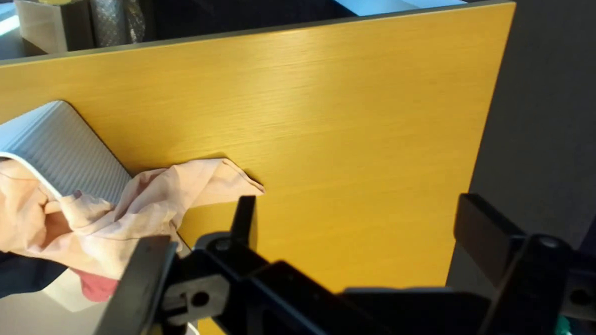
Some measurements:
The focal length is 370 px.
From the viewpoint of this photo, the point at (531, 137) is 158.9 centimeters away.
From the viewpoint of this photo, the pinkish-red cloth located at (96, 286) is 54.9 centimeters away.
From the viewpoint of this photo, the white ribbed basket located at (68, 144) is 43.0 centimeters away.
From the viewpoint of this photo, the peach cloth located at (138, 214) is 44.0 centimeters away.
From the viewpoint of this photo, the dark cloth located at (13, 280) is 47.3 centimeters away.
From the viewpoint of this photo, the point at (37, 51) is 72.8 centimeters away.
